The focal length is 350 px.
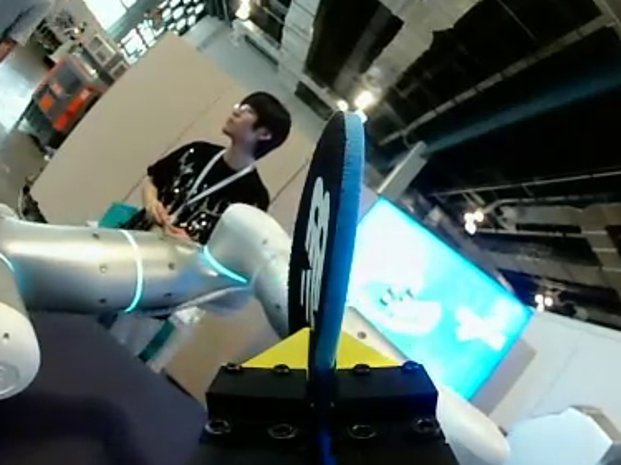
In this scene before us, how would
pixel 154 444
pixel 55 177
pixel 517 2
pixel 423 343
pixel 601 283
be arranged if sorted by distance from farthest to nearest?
pixel 601 283
pixel 517 2
pixel 55 177
pixel 423 343
pixel 154 444

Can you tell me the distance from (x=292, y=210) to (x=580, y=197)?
5.210 metres

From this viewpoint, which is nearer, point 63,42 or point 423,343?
point 423,343

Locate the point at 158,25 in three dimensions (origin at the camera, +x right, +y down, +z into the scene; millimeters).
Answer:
(-3713, -4783, 6683)

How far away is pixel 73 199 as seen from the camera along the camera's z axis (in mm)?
2147

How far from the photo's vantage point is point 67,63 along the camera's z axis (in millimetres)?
3001

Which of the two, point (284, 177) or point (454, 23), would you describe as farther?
point (454, 23)

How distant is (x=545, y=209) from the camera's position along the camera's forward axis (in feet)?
17.902

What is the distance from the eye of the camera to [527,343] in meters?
2.375

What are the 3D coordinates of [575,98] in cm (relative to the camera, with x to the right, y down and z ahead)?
(322.7, -154.6, 312.6)

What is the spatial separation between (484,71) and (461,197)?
11.181ft

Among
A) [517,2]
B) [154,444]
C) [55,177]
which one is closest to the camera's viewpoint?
[154,444]

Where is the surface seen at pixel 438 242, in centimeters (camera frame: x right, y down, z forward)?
(63.4, 5.8, 167.1)

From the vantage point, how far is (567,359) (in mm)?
2057

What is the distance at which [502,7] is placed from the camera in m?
3.209

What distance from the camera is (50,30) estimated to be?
4.653m

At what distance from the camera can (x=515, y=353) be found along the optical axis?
2.304 metres

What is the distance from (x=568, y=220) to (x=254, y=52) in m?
8.193

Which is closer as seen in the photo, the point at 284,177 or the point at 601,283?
the point at 284,177

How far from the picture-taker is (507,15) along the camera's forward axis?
10.656 ft

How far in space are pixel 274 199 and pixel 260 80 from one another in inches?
275.68

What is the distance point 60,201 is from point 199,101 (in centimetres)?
131.9

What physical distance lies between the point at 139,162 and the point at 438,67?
4781 millimetres
